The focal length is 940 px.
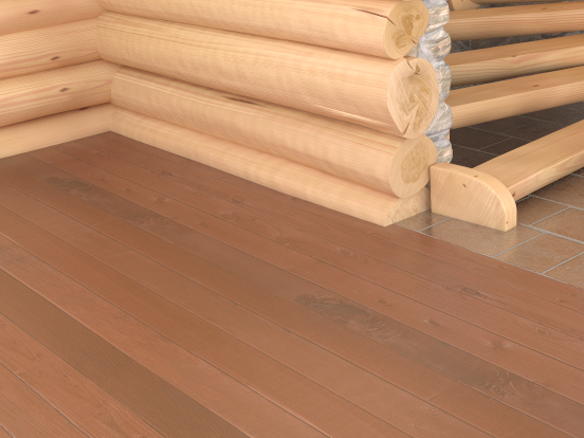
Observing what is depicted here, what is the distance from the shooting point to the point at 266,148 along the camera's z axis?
5.85 m

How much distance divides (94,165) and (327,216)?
201 centimetres

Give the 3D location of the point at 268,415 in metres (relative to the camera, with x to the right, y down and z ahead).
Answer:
(-0.09, 0.72, 3.43)

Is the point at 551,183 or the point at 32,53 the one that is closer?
the point at 551,183

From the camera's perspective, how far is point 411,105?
15.8ft

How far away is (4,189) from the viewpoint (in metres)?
6.18

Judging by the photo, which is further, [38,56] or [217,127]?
[38,56]

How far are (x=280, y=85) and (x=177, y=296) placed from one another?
5.16 ft

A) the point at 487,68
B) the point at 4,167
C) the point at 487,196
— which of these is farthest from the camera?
the point at 4,167

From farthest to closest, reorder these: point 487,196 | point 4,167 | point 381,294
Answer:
point 4,167 > point 487,196 > point 381,294

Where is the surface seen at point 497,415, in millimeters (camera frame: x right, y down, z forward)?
(732, 700, 3271)

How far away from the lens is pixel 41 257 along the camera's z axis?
5.05 meters

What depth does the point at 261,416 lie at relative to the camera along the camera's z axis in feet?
11.2

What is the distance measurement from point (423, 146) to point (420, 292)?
1.07 meters

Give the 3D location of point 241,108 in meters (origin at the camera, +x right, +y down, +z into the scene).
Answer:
(-0.31, -0.69, 6.00)

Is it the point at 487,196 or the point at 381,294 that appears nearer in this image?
the point at 381,294

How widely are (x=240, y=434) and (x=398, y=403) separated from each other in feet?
1.91

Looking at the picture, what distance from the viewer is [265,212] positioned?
17.7 feet

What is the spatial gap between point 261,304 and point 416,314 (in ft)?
2.36

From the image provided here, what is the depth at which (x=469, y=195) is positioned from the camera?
493 cm

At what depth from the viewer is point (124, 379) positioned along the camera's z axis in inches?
149

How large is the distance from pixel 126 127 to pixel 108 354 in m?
3.42

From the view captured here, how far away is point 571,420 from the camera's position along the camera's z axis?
3.19 meters
